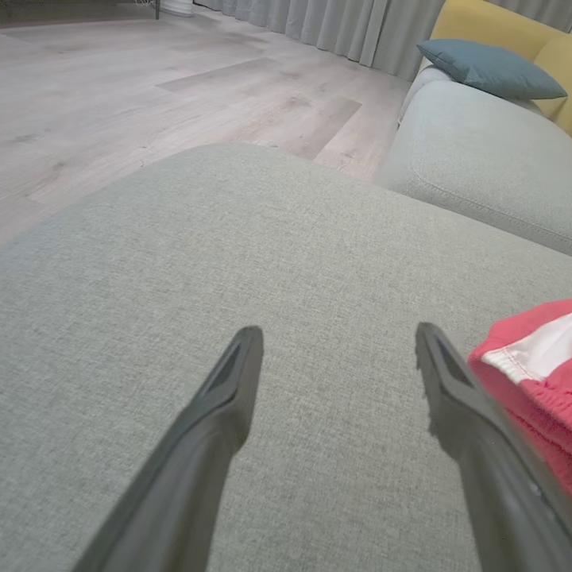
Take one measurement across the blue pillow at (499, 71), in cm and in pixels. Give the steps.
Real size ≈ 65.7 cm
Edges: (419, 43), (566, 96)
Size in the image = sqrt((566 - 419)^2 + (96 - 43)^2) = 156 px
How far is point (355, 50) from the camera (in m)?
3.303
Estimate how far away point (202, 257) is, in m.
0.262
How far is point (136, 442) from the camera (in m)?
0.167
